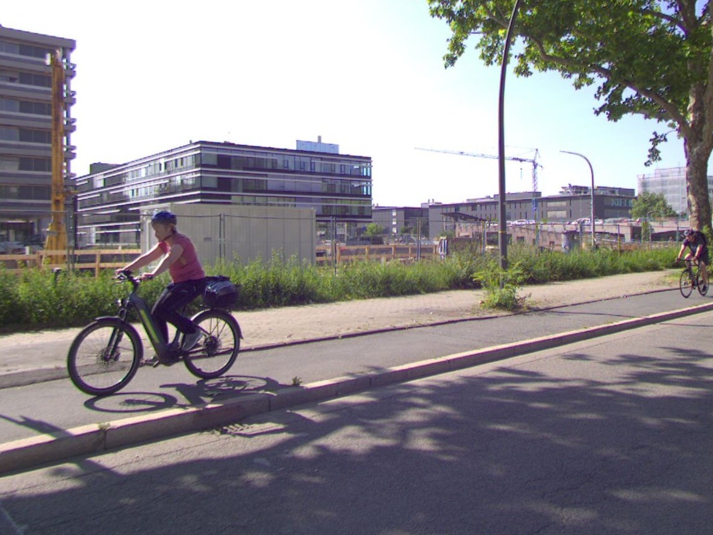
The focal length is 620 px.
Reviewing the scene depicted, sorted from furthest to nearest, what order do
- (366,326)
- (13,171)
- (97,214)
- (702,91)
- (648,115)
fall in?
(13,171)
(648,115)
(702,91)
(97,214)
(366,326)

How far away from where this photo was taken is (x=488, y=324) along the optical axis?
1068 centimetres

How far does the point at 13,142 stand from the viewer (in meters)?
78.2

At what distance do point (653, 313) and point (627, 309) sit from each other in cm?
54

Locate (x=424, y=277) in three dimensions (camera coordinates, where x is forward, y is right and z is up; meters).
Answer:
(16.35, 1.78, -0.25)

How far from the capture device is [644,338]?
32.5ft

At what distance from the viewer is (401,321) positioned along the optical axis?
10.8 meters

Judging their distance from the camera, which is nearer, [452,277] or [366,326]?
[366,326]

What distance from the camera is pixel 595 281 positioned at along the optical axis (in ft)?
63.4

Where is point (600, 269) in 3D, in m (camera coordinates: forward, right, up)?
(22.91, 8.92, -0.05)

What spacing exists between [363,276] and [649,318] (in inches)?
257

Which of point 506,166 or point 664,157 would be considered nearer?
point 506,166

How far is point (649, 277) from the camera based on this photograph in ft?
68.9

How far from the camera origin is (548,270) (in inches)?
805

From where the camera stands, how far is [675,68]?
19072 millimetres

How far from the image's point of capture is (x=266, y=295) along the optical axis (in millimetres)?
13365

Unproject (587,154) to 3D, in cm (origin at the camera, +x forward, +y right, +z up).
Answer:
(2496, 932, 438)

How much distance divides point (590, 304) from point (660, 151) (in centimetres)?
1194

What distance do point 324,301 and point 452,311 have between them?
2.97 metres

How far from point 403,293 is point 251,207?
8.58 metres

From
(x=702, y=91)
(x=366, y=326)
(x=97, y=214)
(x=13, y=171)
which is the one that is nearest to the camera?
(x=366, y=326)

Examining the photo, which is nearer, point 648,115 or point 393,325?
point 393,325

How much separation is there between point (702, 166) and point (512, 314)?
13252mm
